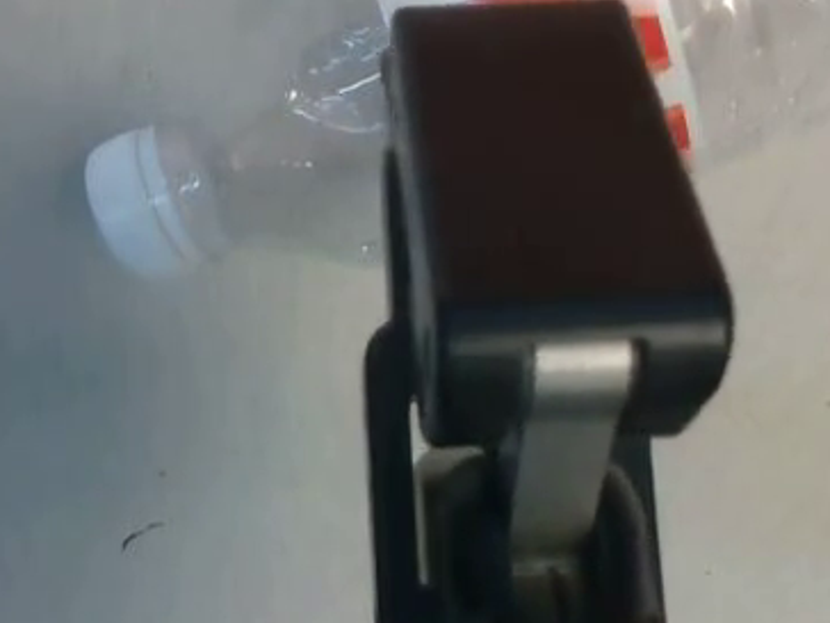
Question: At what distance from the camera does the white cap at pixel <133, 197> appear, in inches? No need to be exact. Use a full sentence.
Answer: The white cap at pixel <133, 197> sits 11 inches from the camera.

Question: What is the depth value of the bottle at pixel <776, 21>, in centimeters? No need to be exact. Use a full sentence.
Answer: The estimated depth of the bottle at pixel <776, 21> from the camera is 25 centimeters.

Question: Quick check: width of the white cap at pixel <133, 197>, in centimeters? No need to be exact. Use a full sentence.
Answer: The span of the white cap at pixel <133, 197> from edge to edge is 2 centimeters.

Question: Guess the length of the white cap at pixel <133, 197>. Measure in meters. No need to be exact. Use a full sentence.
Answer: The maximum extent of the white cap at pixel <133, 197> is roughly 0.03 meters.

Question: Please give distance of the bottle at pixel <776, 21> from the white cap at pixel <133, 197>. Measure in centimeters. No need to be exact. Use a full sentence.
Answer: From the bottle at pixel <776, 21> to the white cap at pixel <133, 197> it is 13 centimeters.

